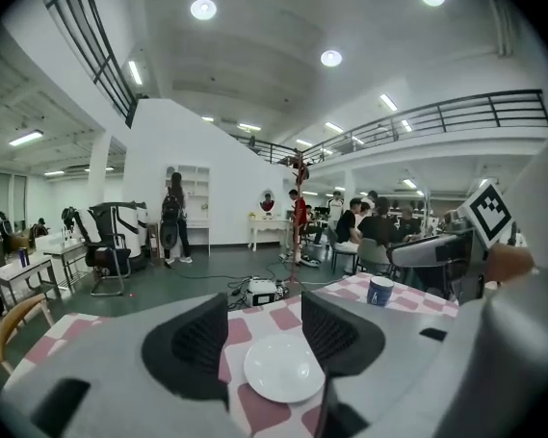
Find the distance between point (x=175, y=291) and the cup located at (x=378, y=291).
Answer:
1.97 m
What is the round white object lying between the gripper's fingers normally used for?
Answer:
It is a plate, which is normally used for serving or holding food.
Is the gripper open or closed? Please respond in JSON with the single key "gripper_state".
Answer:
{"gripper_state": "open"}
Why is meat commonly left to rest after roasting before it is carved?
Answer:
Resting allows the juices to settle within the meat, so that less is lost when it is carved.
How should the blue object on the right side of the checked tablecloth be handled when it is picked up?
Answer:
It should be grasped gently around its sides and kept upright so that any contents do not spill.
